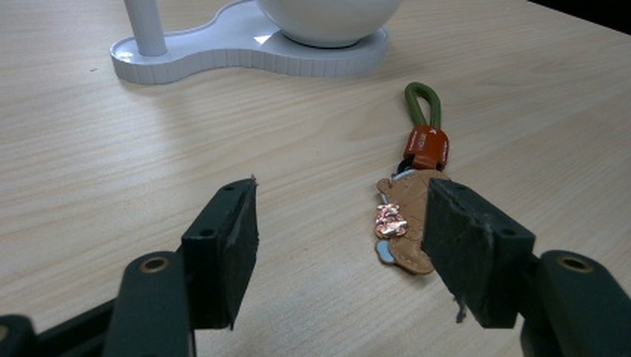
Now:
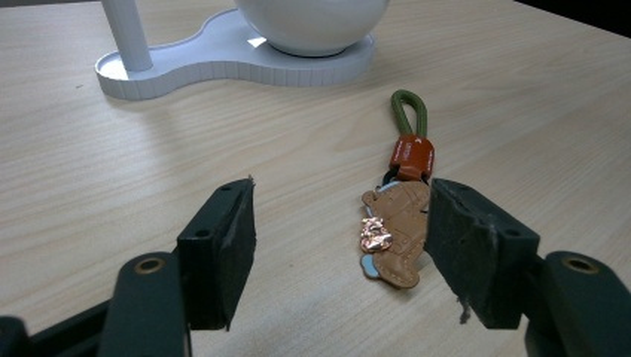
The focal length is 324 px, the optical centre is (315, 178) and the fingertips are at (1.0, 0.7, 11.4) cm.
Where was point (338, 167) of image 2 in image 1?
[353, 155]
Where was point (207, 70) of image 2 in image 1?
[221, 57]
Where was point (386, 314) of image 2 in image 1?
[401, 299]
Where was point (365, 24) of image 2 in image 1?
[378, 18]
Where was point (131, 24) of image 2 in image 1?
[148, 8]
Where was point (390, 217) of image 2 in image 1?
[406, 205]
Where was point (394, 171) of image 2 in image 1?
[409, 160]
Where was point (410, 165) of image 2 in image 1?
[424, 155]
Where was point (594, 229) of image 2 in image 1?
[611, 224]
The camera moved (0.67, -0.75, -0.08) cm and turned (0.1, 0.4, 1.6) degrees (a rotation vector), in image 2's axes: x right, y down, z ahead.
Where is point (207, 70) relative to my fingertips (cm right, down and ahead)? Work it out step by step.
Same point in image 1: (221, 57)
Lens distortion: small
Without the rotation = (221, 57) rotated by (-0.1, -0.4, -1.6) degrees = (215, 60)
Parallax in y = 60 - 70 = -10 px
Pixels from centre = 60 - 178 = -118 px
Depth = (focal length × move down - pixels from centre × move ahead) / parallax = (324 × (-0.75) - (-118) × (-0.08)) / (-10) = (-243 - 9.44) / (-10) = -252.44 / (-10) = 25.2 cm
Right of the camera = (x - centre x) × depth / focal length = (207 - 315) × 25.2 / 324 = -8.4 cm
Down from the camera = (y - centre y) × depth / focal length = (70 - 178) × 25.2 / 324 = -8.4 cm
From the fingertips = (right, down, depth) - fingertips = (-8.4, -8.4, 25.2) - (1.0, 0.7, 11.4) = (-9.4, -9.1, 13.8) cm
Would the fingertips close on that exact spot? no
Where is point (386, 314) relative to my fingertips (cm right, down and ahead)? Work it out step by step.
Same point in image 1: (401, 299)
Lens distortion: small
Without the rotation = (401, 299) rotated by (-0.1, -0.4, -1.6) degrees = (402, 297)
Parallax in y = 297 - 314 = -17 px
Pixels from centre = 297 - 178 = 119 px
Depth = (focal length × move down - pixels from centre × move ahead) / parallax = (324 × (-0.75) - 119 × (-0.08)) / (-17) = (-243 - (-9.52)) / (-17) = -233.48 / (-17) = 13.7 cm
Right of the camera = (x - centre x) × depth / focal length = (386 - 315) × 13.7 / 324 = 3.0 cm
Down from the camera = (y - centre y) × depth / focal length = (314 - 178) × 13.7 / 324 = 5.8 cm
From the fingertips = (right, down, depth) - fingertips = (3.0, 5.8, 13.7) - (1.0, 0.7, 11.4) = (2.0, 5.1, 2.3) cm
Would the fingertips close on that exact spot? no
